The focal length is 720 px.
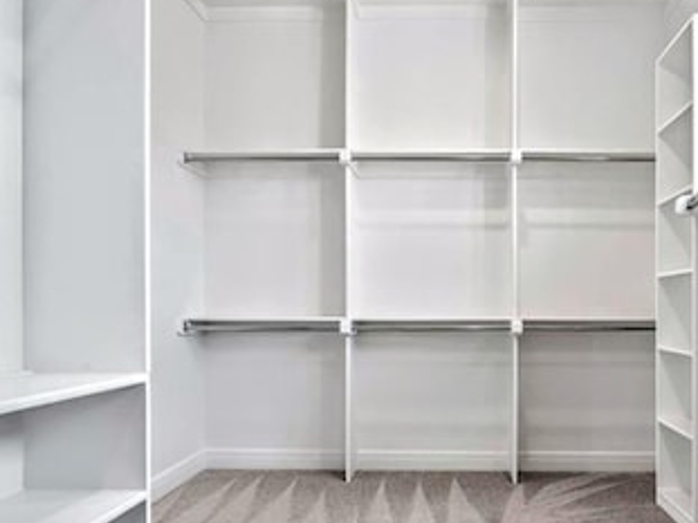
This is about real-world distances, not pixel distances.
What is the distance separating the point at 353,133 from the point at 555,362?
63.7 inches

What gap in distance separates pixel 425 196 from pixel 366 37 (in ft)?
2.98

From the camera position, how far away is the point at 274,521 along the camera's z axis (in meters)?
2.95

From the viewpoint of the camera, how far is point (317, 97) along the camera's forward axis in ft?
13.0

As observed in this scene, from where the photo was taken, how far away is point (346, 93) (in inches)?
148

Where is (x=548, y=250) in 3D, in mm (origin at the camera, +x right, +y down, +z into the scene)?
(1068, -59, 3732)

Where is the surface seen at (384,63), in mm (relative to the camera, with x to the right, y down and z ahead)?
(207, -1051, 3912)

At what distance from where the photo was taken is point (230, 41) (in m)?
4.05

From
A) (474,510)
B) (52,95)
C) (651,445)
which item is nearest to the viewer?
(52,95)

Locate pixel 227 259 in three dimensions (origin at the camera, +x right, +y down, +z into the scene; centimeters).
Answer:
(-64, -1, 400)

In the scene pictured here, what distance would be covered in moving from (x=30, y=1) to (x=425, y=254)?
8.60 feet

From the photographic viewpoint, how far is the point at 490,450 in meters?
3.72

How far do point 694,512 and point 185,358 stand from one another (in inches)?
96.6

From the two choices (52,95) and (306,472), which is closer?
(52,95)

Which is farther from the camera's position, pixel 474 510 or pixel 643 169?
pixel 643 169

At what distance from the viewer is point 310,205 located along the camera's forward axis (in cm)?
393

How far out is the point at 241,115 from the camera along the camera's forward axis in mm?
4025

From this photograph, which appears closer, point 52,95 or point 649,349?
point 52,95

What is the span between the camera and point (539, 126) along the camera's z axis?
3788mm

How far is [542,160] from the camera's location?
3.64 meters

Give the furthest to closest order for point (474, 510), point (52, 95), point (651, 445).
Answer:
point (651, 445) → point (474, 510) → point (52, 95)

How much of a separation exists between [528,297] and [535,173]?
65cm

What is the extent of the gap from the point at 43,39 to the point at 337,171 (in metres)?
2.52
